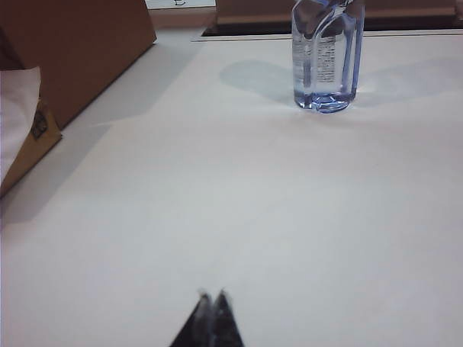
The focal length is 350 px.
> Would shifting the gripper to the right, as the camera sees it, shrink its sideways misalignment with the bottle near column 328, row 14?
yes
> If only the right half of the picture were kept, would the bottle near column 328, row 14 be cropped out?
no
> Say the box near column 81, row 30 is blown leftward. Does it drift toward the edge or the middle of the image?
the edge
